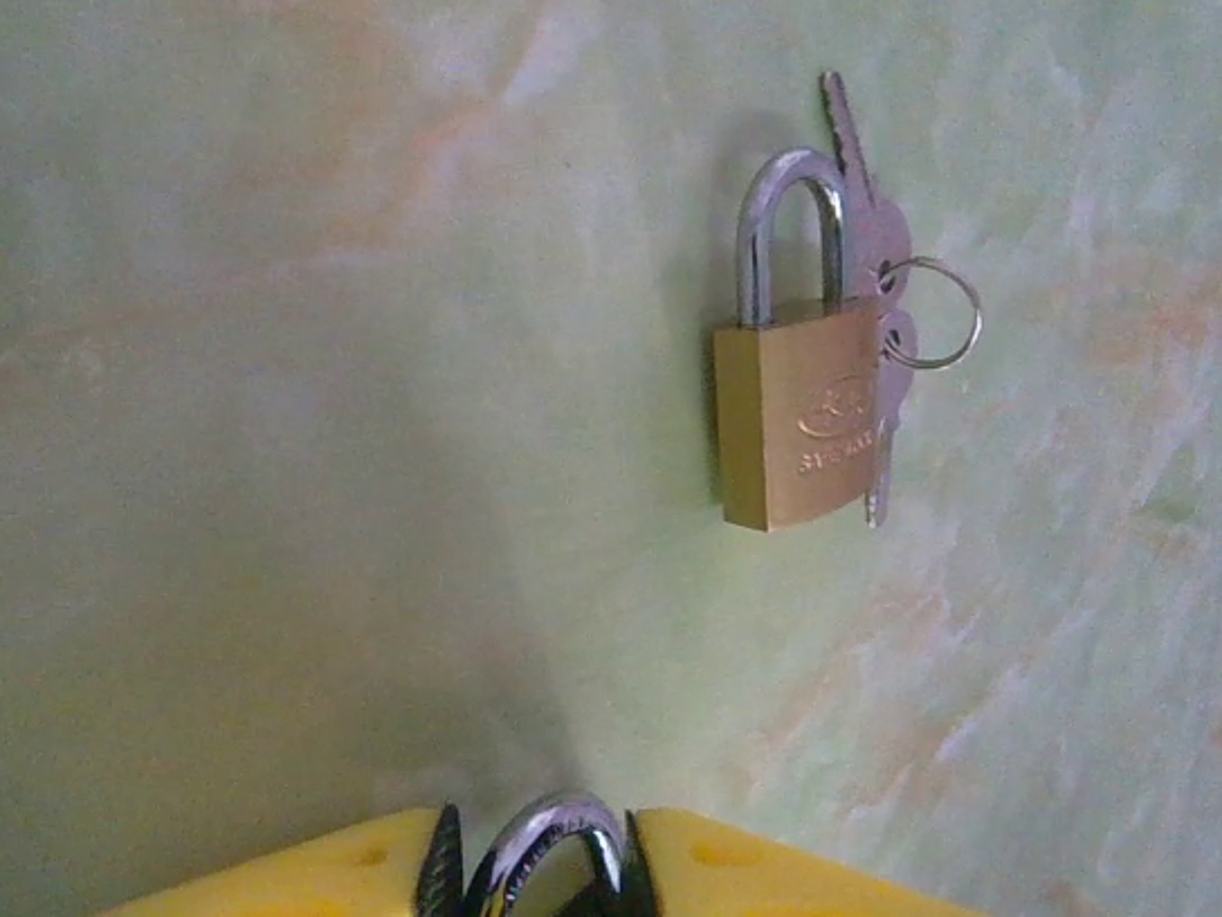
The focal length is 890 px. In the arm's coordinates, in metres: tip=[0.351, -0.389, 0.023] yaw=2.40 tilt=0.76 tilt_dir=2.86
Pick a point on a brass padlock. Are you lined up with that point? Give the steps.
Brass padlock: at (796, 365)
Going straight down, the gripper lands at: (540, 796)
Gap right in the image ≈ 0.032 m
Gap up in the image ≈ 0.046 m
Image right, in the arm's axes = (cos(yaw), sin(yaw)) = (cos(2.40), sin(2.40)) = (-0.737, 0.675)
Image up, in the arm's axes = (-sin(yaw), cos(yaw)) = (-0.675, -0.737)
Move = gap right · image right + gap up · image up = 0.032 · (-0.737, 0.675) + 0.046 · (-0.675, -0.737) = (-0.055, -0.012) m
New position = tip + move = (0.351, -0.389) + (-0.055, -0.012) = (0.296, -0.401) m
Distance to move = √((-0.055)² + (-0.012)²) = 0.056 m
Lined up (within 0.02 m)? 0.056 ≥ 0.02, so no
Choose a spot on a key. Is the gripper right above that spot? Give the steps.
Key: at (897, 324)
Going straight down, the gripper lands at: (540, 796)
Gap right in the image ≈ 0.067 m
Gap up in the image ≈ 0.051 m
Image right, in the arm's axes = (cos(yaw), sin(yaw)) = (cos(2.40), sin(2.40)) = (-0.737, 0.675)
Image up, in the arm's axes = (-sin(yaw), cos(yaw)) = (-0.675, -0.737)
Move = gap right · image right + gap up · image up = 0.067 · (-0.737, 0.675) + 0.051 · (-0.675, -0.737) = (-0.084, 0.008) m
New position = tip + move = (0.351, -0.389) + (-0.084, 0.008) = (0.267, -0.381) m
Distance to move = √((-0.084)² + 0.008²) = 0.084 m
Lined up (within 0.02 m)? 0.084 ≥ 0.02, so no
